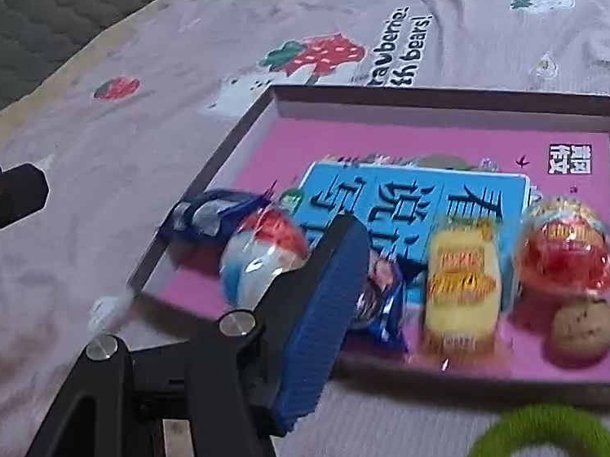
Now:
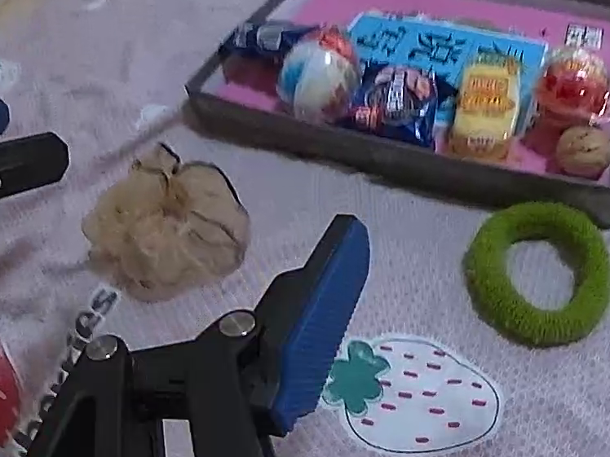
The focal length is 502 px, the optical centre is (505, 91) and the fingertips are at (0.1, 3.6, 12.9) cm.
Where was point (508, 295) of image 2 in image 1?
out of view
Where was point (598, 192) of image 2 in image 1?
[606, 387]
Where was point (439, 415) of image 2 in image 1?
out of view
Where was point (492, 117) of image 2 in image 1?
[470, 307]
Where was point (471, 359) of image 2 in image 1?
out of view
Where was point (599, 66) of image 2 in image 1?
[590, 221]
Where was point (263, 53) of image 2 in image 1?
[203, 239]
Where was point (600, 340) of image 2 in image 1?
out of view
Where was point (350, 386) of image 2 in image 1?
out of view
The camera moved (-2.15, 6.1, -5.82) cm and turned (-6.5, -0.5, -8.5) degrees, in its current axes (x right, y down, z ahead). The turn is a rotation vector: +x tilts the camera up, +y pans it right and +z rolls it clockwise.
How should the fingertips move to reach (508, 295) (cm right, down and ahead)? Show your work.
Same point in image 1: out of view, so can't triangulate
Estimated depth ≈ 21.7 cm
Right of the camera ≈ 0.1 cm
Down from the camera ≈ 9.4 cm
Offset = (right, down, depth) - fingertips = (0.1, 9.4, 21.7) - (0.1, 3.6, 12.9) = (0.0, 5.8, 8.8) cm
Would the fingertips close on that exact spot? no
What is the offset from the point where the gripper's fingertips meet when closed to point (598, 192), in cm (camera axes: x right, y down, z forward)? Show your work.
Same point in image 1: (606, 387)
Lens distortion: too large to triangulate
Estimated depth ≈ 26.2 cm
Right of the camera = (x - centre x) × depth / focal length = (598 - 505) × 26.2 / 502 = 4.9 cm
Down from the camera = (y - centre y) × depth / focal length = (192 - 91) × 26.2 / 502 = 5.3 cm
Offset = (right, down, depth) - fingertips = (4.9, 5.3, 26.2) - (0.1, 3.6, 12.9) = (4.8, 1.7, 13.3) cm
Would the fingertips close on that exact spot? no
